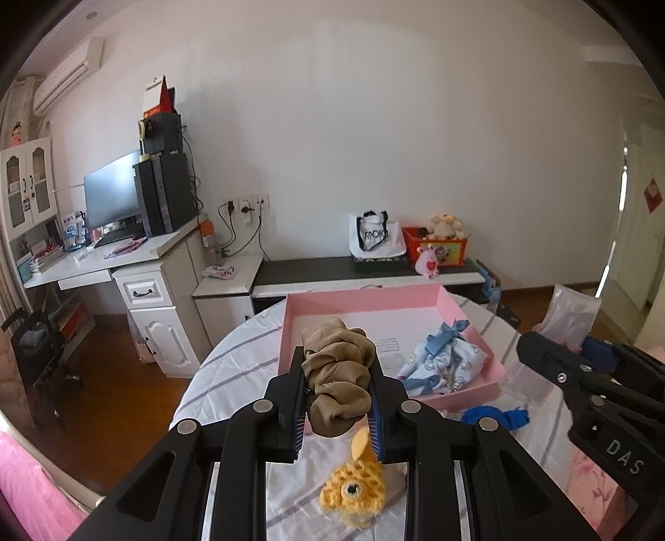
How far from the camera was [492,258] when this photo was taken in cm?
165.8

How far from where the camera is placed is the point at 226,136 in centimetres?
114.8

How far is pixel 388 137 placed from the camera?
4.041 ft

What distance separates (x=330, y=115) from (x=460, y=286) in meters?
1.17

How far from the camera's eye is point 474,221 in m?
1.51

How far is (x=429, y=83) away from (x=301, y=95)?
73.4 cm

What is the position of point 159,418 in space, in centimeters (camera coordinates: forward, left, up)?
(101.6, 91.7, -65.3)

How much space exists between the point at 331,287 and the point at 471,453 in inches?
46.30

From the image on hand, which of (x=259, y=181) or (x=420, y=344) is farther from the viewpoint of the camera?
(x=259, y=181)

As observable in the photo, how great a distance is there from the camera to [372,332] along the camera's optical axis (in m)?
0.43

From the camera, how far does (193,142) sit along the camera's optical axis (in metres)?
1.13

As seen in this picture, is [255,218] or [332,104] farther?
[255,218]

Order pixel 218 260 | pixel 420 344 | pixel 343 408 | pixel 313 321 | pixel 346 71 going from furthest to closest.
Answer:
pixel 218 260 → pixel 346 71 → pixel 313 321 → pixel 420 344 → pixel 343 408

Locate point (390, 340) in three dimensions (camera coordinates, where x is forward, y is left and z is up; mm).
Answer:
(410, -89, -77)

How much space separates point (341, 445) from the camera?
0.26m

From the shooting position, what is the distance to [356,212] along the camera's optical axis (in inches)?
56.70

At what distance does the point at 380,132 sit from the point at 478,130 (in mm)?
646

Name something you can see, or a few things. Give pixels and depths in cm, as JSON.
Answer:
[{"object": "tan scrunchie", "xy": [339, 375], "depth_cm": 9.7}, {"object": "yellow crocheted fish", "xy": [353, 487], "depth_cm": 19.2}, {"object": "blue bow", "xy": [439, 341], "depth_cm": 32.0}, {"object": "pink box", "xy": [366, 297], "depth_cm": 48.0}, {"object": "round table", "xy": [233, 358], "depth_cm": 37.7}]
